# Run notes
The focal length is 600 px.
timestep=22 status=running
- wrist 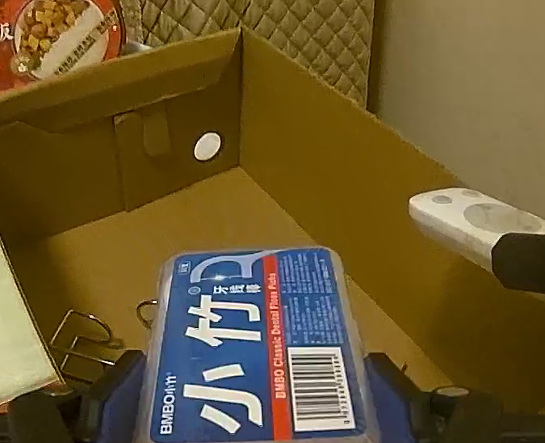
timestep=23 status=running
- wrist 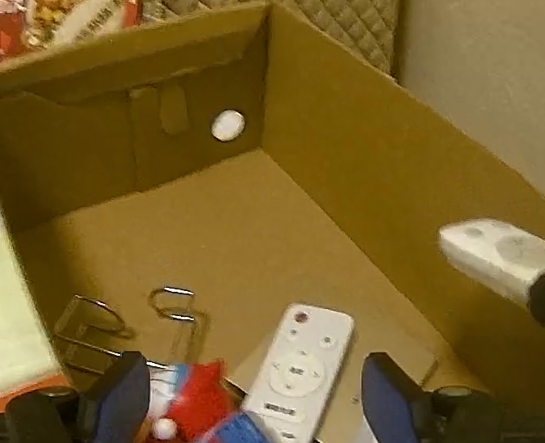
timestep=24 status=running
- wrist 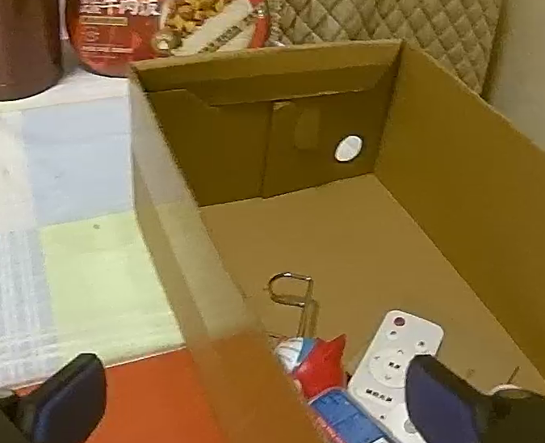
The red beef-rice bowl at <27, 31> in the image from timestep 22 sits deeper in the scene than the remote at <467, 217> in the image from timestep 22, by 12.4 inches.
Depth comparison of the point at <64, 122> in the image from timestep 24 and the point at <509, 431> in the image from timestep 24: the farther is the point at <64, 122> in the image from timestep 24.
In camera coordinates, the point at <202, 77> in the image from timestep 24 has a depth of 15.1 inches.
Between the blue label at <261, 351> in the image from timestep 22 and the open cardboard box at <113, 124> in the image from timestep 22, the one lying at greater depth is the open cardboard box.
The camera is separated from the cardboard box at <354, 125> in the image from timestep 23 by 14.4 inches.
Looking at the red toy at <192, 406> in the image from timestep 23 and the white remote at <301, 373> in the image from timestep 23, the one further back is the white remote.
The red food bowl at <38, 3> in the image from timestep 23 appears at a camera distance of 20.0 inches.
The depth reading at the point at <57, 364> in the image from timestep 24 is 13.3 inches.
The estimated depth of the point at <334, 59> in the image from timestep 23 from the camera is 14.0 inches.
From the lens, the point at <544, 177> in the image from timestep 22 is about 31.9 inches away.
